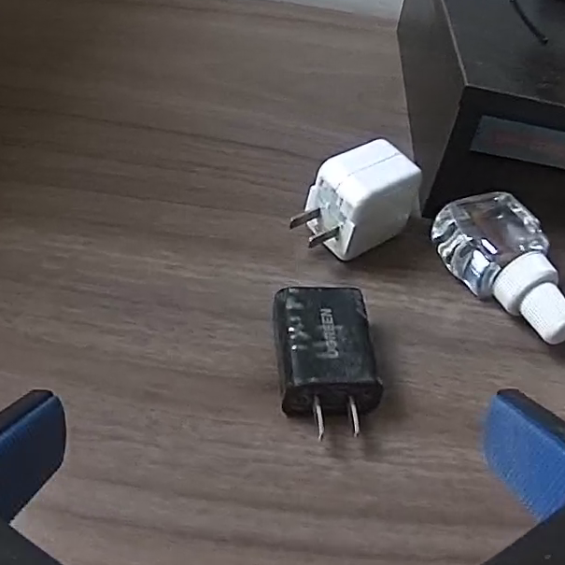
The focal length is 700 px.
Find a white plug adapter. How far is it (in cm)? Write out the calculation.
Pixel: (365, 193)
Edges: (333, 253), (391, 144)
Apparent span = sqrt((391 - 333)^2 + (253 - 144)^2) = 123 px
Actual span ≈ 5.3 cm
Distance = focal length * actual span / apparent span = 700 * 5.3 / 123 = 30.2 cm
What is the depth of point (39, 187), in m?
0.31
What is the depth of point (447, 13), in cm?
32.3
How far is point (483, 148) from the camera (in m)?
0.37
